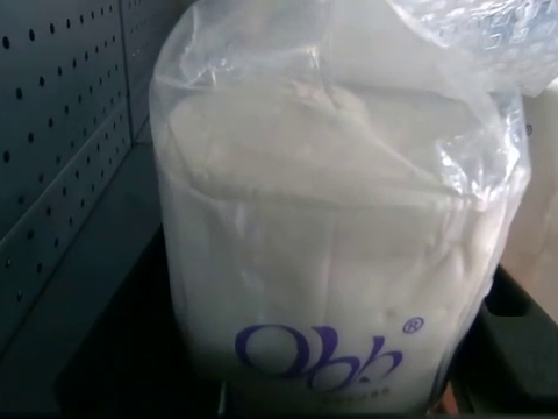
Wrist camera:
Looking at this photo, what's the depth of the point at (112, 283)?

about 244 mm

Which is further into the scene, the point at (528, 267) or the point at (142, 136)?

the point at (142, 136)

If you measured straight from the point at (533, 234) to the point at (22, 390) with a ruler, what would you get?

about 237 mm

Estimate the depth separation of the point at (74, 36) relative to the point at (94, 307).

about 49 mm

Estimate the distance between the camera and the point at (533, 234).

about 149 mm

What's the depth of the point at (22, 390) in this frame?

about 179 mm

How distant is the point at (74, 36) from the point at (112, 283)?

about 178 mm

